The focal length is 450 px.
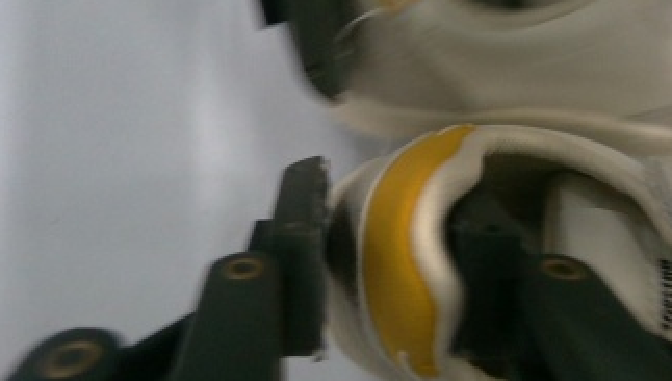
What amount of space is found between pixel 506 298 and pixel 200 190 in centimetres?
10.3

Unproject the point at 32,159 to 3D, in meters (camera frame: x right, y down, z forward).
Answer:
(-0.092, -0.010, 0.136)

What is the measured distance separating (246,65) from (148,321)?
87mm

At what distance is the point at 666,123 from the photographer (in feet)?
0.33

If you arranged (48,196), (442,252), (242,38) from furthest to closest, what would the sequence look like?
(242,38)
(48,196)
(442,252)

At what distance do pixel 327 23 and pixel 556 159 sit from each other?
0.161 ft

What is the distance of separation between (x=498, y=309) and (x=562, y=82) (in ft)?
0.16

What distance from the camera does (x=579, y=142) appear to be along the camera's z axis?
0.263ft

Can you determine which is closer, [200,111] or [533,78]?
[533,78]

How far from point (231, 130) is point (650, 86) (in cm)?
11.4

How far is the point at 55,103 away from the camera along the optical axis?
14.1cm

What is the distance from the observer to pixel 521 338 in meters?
0.06

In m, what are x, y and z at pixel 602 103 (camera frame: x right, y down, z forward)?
(0.055, -0.018, 0.093)

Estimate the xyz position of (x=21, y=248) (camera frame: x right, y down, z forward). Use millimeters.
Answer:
(-91, 17, 131)

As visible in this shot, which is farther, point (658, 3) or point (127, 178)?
point (127, 178)

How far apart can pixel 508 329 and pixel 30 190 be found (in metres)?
0.14

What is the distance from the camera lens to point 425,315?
66 millimetres

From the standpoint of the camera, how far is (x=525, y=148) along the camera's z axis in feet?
0.28

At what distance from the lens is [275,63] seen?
6.12 inches

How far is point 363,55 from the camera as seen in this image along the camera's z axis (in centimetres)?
9.5

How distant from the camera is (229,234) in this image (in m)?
0.14

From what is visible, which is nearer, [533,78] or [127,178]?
[533,78]

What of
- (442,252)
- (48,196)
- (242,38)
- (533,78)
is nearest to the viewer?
(442,252)
